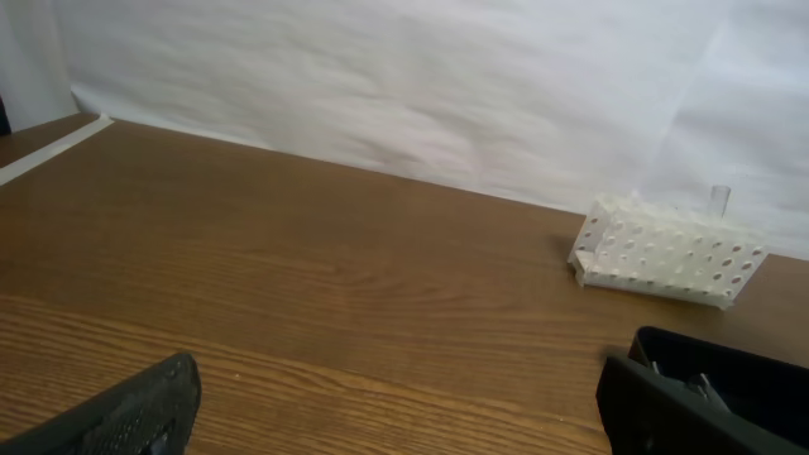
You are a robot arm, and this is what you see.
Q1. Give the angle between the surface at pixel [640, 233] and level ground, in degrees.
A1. 86

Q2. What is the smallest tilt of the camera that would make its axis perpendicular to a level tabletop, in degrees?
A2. 60

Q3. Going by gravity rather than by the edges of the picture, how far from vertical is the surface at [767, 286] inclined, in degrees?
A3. 90

